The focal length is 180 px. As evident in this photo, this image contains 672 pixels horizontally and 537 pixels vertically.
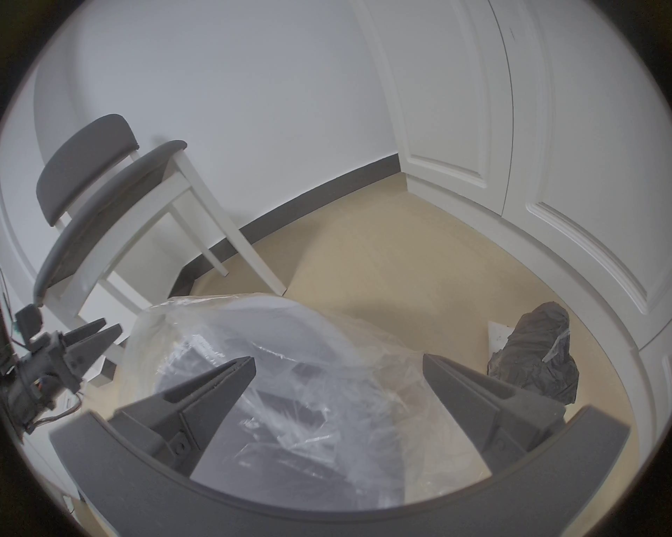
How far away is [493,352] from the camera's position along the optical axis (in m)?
0.23

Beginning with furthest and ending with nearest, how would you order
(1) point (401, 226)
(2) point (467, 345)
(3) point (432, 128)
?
1. (1) point (401, 226)
2. (3) point (432, 128)
3. (2) point (467, 345)

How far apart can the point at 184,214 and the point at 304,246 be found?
0.55 meters

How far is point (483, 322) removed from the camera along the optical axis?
270 millimetres

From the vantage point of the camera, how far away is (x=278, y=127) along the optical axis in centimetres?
54.5

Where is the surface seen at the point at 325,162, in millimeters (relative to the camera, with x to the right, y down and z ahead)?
(-43, -441, 681)

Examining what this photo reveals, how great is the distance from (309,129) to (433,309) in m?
0.72

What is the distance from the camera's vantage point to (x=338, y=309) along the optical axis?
406 mm

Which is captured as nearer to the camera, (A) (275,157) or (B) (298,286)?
(B) (298,286)

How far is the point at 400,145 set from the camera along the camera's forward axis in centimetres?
50.7

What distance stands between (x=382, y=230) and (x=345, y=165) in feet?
1.24

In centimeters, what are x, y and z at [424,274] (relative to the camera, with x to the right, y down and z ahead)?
(20.1, 1.1, 38.7)

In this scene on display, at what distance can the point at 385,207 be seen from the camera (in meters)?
0.63

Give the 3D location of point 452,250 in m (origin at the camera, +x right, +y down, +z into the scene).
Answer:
(0.288, -0.048, 0.403)

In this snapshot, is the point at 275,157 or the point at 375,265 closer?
the point at 375,265

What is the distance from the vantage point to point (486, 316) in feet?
0.90

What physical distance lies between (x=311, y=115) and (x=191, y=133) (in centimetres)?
45.1

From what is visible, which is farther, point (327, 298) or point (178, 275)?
point (178, 275)

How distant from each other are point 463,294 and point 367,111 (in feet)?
2.47

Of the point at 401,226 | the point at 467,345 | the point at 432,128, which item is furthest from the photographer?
the point at 401,226

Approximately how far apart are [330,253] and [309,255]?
0.07 meters

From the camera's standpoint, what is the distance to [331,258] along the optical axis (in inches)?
21.06

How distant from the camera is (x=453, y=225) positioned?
455 millimetres
